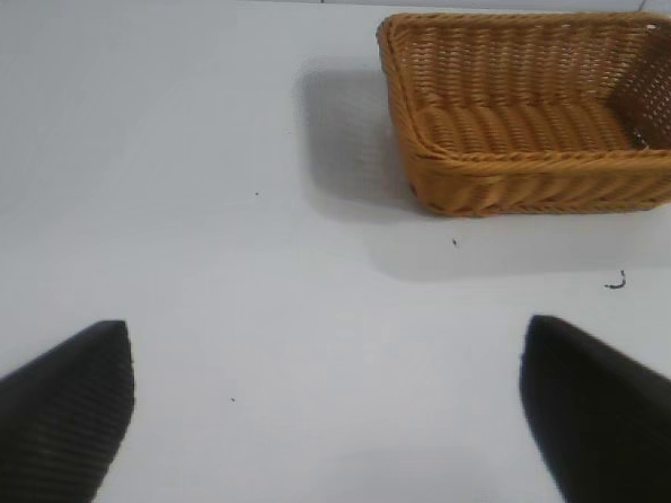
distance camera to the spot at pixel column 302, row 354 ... 0.398 meters
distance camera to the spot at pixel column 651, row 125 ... 0.528 meters
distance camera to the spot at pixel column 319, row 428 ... 0.369 meters
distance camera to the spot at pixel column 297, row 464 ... 0.355 meters
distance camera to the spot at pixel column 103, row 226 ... 0.454 meters
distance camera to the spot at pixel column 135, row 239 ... 0.448 meters
